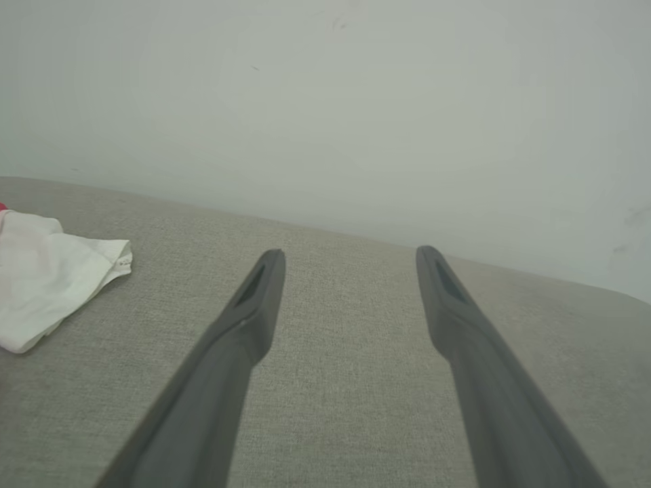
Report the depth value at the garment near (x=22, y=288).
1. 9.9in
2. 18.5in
1
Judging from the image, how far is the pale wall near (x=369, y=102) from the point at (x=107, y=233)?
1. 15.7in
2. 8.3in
1
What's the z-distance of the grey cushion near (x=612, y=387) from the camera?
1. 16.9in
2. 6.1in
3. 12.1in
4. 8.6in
3
